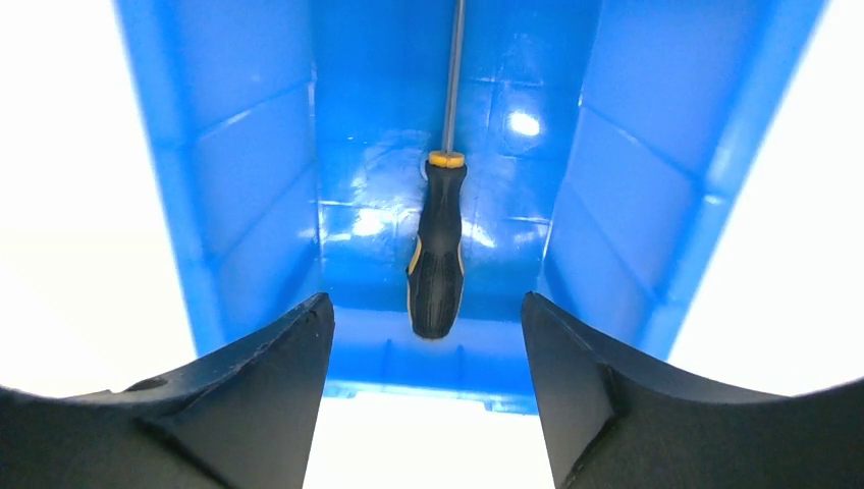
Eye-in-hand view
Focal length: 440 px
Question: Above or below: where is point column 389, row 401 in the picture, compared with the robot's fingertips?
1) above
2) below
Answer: 2

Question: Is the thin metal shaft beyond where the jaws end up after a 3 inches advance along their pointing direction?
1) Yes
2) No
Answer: 1

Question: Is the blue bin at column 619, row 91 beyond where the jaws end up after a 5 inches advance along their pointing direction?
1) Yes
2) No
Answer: 2

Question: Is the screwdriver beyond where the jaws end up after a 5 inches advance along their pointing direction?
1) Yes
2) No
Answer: 2

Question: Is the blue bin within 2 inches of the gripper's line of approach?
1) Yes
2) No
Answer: 2

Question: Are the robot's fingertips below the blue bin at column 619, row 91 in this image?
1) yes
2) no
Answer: 1

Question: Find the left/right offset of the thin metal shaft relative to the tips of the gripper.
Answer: Right: 0.4 inches.

